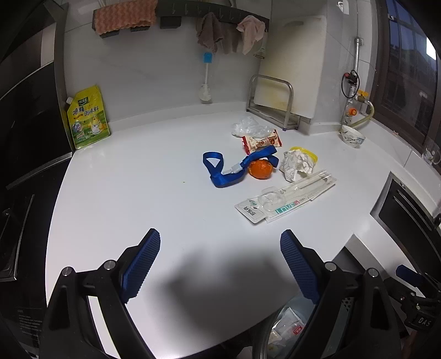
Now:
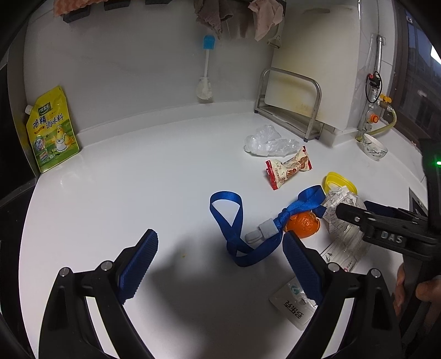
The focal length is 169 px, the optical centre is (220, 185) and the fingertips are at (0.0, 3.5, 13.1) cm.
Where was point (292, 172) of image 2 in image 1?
[261, 144]
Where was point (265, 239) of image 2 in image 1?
[235, 174]
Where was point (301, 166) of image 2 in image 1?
[270, 142]
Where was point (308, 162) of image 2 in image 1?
[278, 140]
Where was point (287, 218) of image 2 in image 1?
[248, 162]
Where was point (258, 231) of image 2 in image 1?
[231, 169]
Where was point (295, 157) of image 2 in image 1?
[266, 136]
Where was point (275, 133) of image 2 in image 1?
[253, 121]
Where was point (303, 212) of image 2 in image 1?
[260, 158]
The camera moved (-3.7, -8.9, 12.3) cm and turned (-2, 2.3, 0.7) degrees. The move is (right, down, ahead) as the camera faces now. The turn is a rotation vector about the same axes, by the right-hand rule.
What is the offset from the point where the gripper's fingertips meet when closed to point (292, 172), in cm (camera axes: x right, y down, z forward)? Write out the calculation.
Same point in image 1: (261, 144)
Lens distortion: too large to triangulate
Estimated depth ≈ 25.0 cm
Right of the camera ≈ 11.4 cm
Down from the camera ≈ -2.0 cm
Offset = (right, down, depth) - fingertips = (11.4, -2.0, 25.0) - (0.0, 3.5, 13.1) = (11.4, -5.5, 11.9) cm
Would the fingertips close on that exact spot? no
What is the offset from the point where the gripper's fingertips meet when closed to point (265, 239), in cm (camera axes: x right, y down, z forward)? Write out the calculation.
Same point in image 1: (235, 174)
Lens distortion: small
Corrected for the turn = (235, 174) rotated by (2, -2.3, -0.7) degrees = (228, 168)
Parallax in y = 168 - 239 = -71 px
Pixels from centre = 168 - 185 = -17 px
Depth = (focal length × move down - pixels from centre × move ahead) / parallax = (169 × (-8.9) - (-17) × 12.3) / (-71) = (-1504.1 - (-209.1)) / (-71) = -1295 / (-71) = 18.2 cm
Right of the camera ≈ 5.2 cm
Down from the camera ≈ 6.2 cm
Offset = (right, down, depth) - fingertips = (5.2, 6.2, 18.2) - (0.0, 3.5, 13.1) = (5.2, 2.7, 5.1) cm
Would the fingertips close on that exact spot? no
